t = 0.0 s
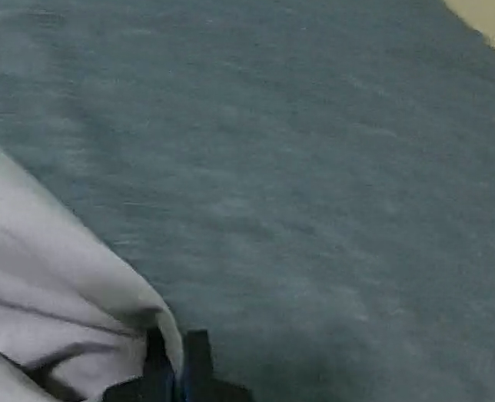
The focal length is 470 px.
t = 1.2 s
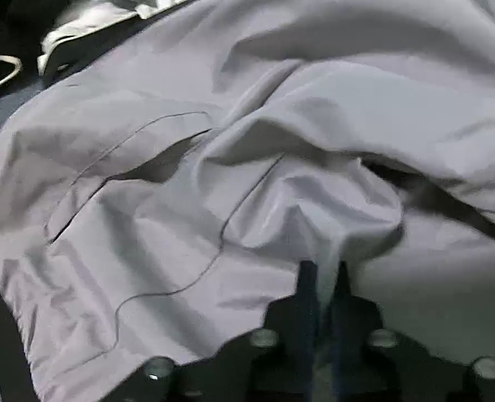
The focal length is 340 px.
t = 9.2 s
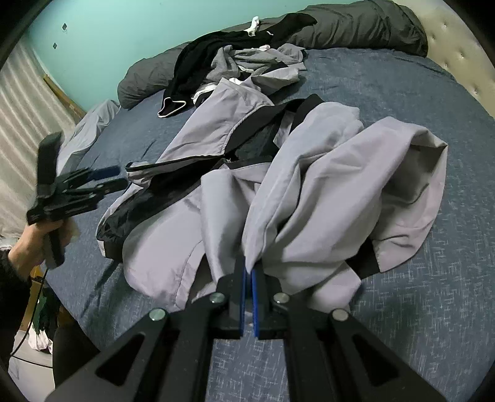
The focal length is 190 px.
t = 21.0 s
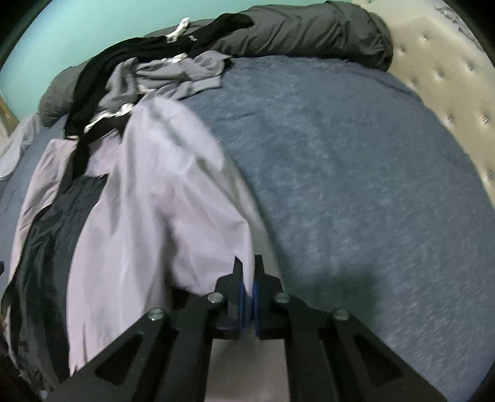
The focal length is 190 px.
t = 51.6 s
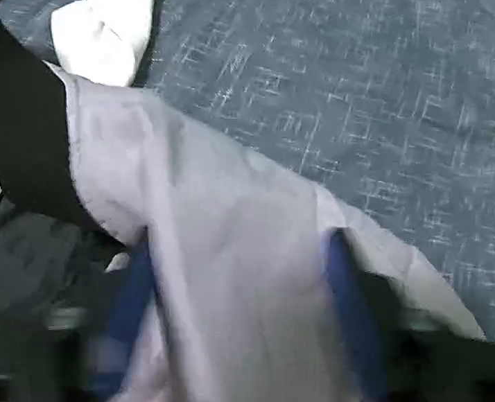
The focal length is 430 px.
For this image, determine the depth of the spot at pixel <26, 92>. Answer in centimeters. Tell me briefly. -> Somewhere near 14.1 cm.
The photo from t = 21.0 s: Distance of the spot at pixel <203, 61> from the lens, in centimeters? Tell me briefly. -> 42.3 cm or so.
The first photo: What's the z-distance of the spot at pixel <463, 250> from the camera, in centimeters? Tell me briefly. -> Roughly 29.2 cm from the viewpoint.
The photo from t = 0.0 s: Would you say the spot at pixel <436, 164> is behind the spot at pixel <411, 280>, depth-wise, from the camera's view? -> yep
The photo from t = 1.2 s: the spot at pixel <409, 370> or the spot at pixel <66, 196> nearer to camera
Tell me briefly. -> I'd say the spot at pixel <409, 370>.
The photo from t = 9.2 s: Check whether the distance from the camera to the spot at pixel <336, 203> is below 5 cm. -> nope
